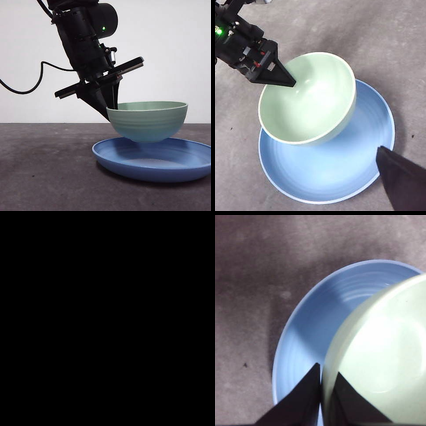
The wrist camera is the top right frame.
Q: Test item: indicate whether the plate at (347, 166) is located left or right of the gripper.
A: Right
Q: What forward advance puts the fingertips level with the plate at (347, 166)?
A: About 6.6 inches
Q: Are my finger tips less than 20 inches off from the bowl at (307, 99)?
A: Yes
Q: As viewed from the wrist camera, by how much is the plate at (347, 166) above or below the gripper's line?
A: 5.4 inches down
